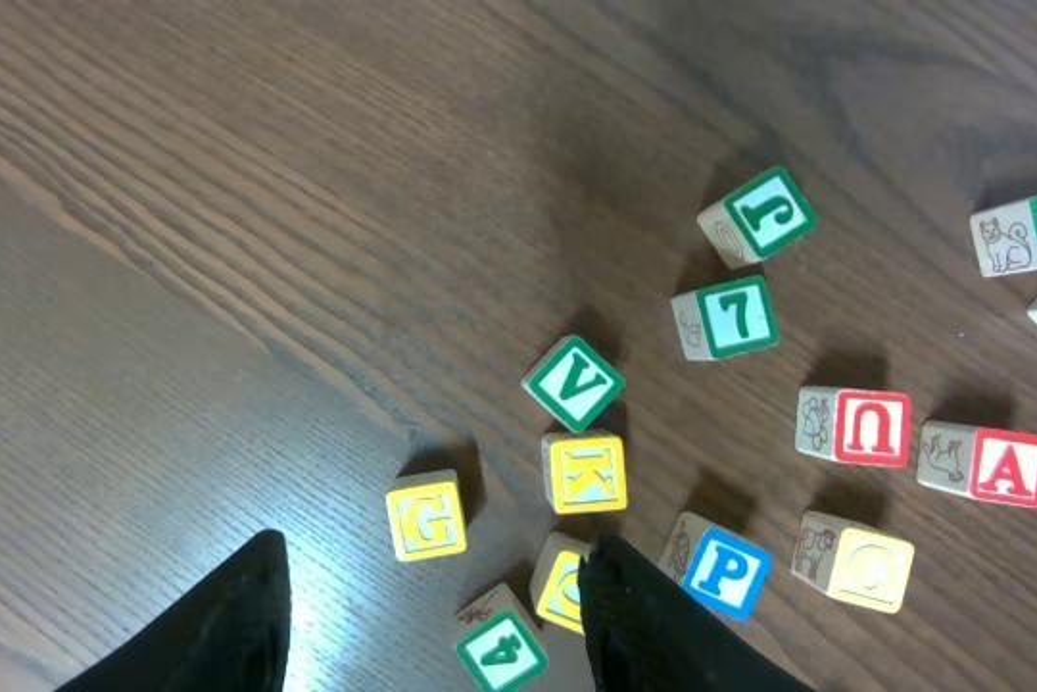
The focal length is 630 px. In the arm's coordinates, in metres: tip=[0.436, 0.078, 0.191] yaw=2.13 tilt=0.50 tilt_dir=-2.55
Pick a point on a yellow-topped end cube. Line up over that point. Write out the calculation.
Yellow-topped end cube: pixel (872, 566)
Spot straight below the gripper: (435, 440)
Error right in the image ~ 0.180 m
Error up in the image ~ -0.046 m
Image right, in the arm's axes = (cos(yaw), sin(yaw)) = (cos(2.13), sin(2.13)) = (-0.531, 0.848)
Image up, in the arm's axes = (-sin(yaw), cos(yaw)) = (-0.848, -0.531)
Move = error right * image right + error up * image up = 0.180 * (-0.531, 0.848) + (-0.046) * (-0.848, -0.531) = (-0.057, 0.177) m
Goal = tip + move = (0.436, 0.078) + (-0.057, 0.177) = (0.379, 0.255) m
Length of the move = sqrt((-0.057)**2 + 0.177**2) = 0.186 m
Lined up before the move (within 0.02 m)? 0.186 >= 0.02, so no
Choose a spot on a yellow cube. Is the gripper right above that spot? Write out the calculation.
Yellow cube: pixel (423, 496)
Spot straight below the gripper: (435, 440)
Error right in the image ~ -0.005 m
Error up in the image ~ -0.021 m
Image right, in the arm's axes = (cos(yaw), sin(yaw)) = (cos(2.13), sin(2.13)) = (-0.531, 0.848)
Image up, in the arm's axes = (-sin(yaw), cos(yaw)) = (-0.848, -0.531)
Move = error right * image right + error up * image up = -0.005 * (-0.531, 0.848) + (-0.021) * (-0.848, -0.531) = (0.020, 0.007) m
Goal = tip + move = (0.436, 0.078) + (0.020, 0.007) = (0.456, 0.085) m
Length of the move = sqrt(0.020**2 + 0.007**2) = 0.021 m
Lined up (within 0.02 m)? 0.021 >= 0.02, so no
